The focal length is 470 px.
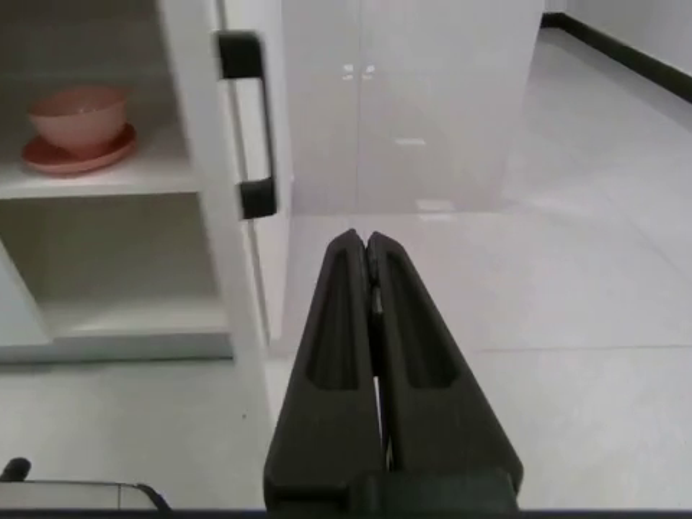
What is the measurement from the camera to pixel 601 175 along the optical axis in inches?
56.17

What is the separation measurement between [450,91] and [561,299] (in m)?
0.554

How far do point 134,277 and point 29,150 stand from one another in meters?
0.296

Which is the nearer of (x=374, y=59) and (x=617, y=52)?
(x=374, y=59)

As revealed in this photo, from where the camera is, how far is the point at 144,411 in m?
0.820

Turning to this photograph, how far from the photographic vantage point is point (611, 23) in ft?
7.290

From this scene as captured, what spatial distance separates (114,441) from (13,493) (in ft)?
0.969

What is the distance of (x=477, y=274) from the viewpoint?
3.602ft

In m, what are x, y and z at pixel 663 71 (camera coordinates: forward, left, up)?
(1.972, -1.318, 0.782)

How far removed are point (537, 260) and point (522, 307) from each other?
17.4cm

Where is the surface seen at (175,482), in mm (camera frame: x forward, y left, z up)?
(728, 269, -352)

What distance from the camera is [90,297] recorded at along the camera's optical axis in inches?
34.14

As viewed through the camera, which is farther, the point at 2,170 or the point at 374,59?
the point at 374,59

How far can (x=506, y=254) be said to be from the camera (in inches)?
45.30

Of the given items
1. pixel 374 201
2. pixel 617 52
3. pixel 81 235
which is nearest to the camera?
pixel 81 235

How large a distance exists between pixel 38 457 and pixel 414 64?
3.570 ft

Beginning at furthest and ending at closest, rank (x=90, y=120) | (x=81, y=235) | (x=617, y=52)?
(x=617, y=52), (x=81, y=235), (x=90, y=120)

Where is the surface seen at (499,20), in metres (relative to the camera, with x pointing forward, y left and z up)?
(1.062, -0.345, 0.536)

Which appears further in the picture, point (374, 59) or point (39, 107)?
point (374, 59)

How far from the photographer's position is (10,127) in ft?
2.597

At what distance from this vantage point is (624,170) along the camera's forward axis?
56.72 inches

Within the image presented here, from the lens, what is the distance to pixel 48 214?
1.028 meters

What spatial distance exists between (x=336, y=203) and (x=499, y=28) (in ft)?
1.914
